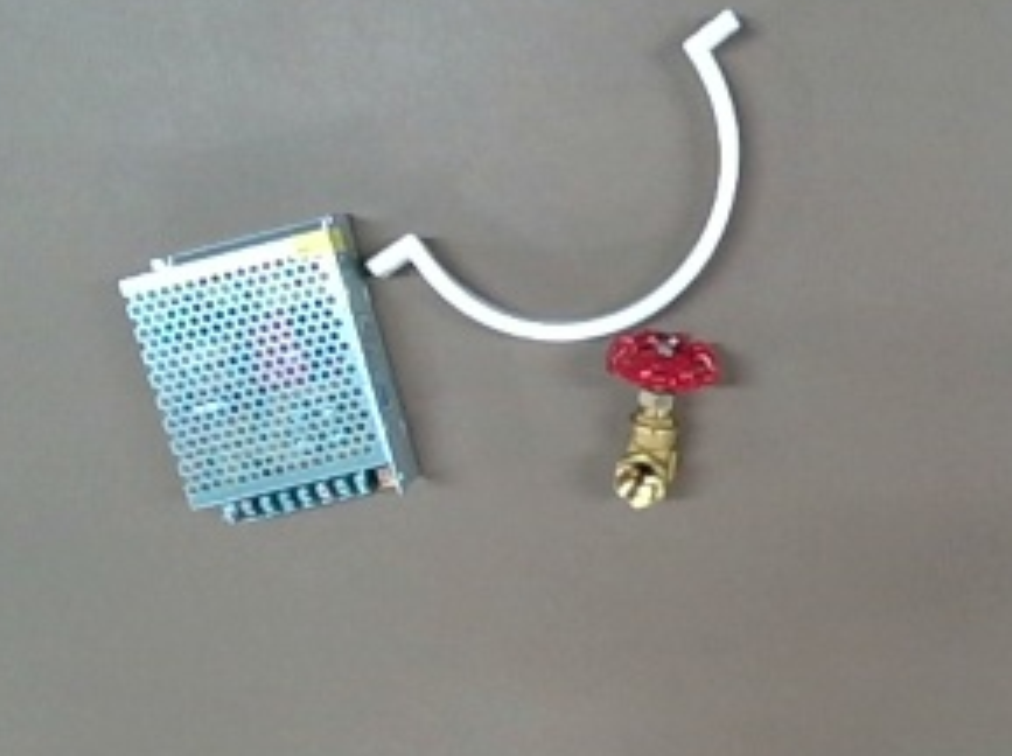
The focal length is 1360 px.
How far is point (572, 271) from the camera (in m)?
0.632
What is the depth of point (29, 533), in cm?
66.5
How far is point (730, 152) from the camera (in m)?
0.605
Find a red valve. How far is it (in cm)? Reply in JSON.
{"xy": [660, 362], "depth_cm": 59.8}
